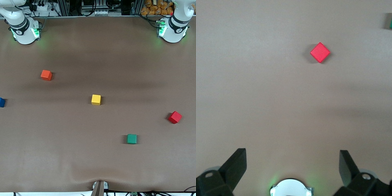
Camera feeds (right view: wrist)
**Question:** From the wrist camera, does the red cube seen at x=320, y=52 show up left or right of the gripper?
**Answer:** right

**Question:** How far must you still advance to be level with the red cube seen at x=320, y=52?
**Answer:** approx. 0.383 metres

